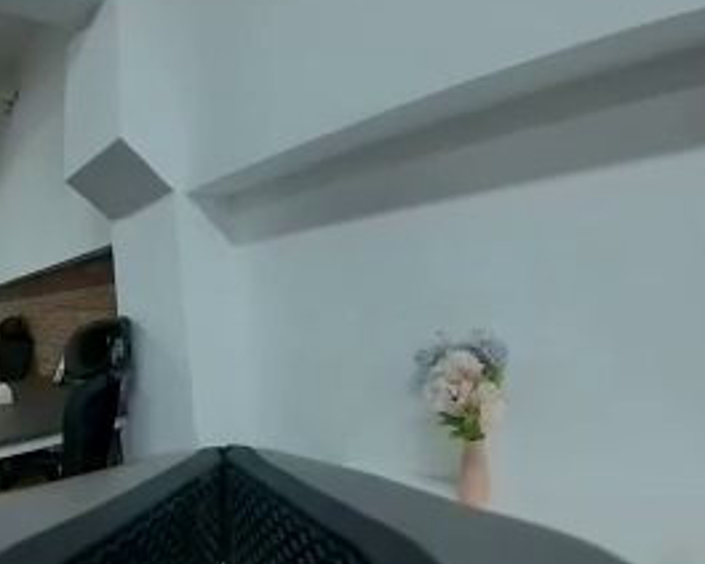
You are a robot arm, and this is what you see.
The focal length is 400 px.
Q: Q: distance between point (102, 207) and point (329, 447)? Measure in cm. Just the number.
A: 103.4
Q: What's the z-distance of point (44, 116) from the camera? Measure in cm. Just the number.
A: 180.6
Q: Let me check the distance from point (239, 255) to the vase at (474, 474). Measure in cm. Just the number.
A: 81.3
